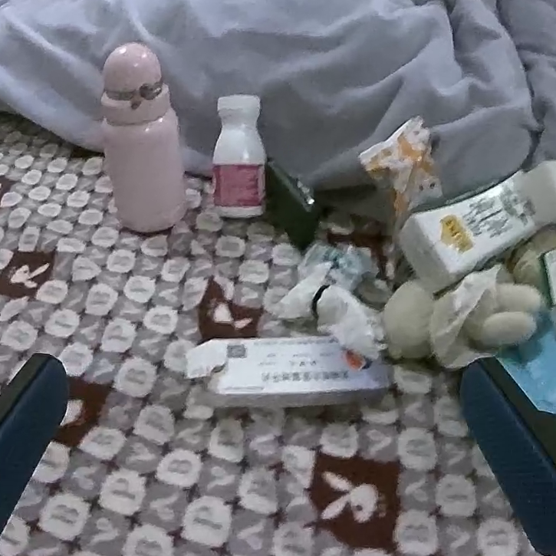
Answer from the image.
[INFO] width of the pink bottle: 6.4cm.
